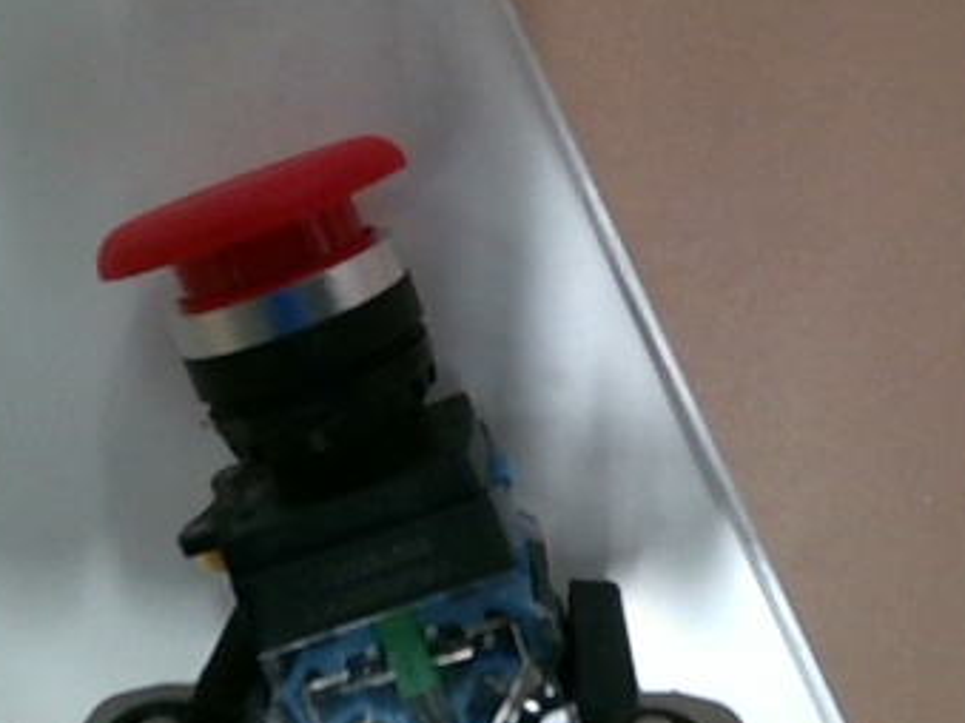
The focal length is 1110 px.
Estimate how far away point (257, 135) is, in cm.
16.3
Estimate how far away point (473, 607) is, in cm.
13.4
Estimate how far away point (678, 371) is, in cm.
20.6
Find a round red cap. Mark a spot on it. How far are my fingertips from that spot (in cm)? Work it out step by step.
Where the fingertips would meet: pixel (441, 647), depth ≈ 16.4 cm
Round red cap: pixel (274, 226), depth ≈ 13.1 cm
Forward = object depth - fingertip depth = 13.1 - 16.4 = -3.3 cm
Right of the fingertips ≈ -1.8 cm
Down from the fingertips ≈ -6.2 cm
Straight-line distance = √(forward² + right² + down²) = √((-3.3)² + (-1.8)² + (-6.2)²) = 7.3 cm
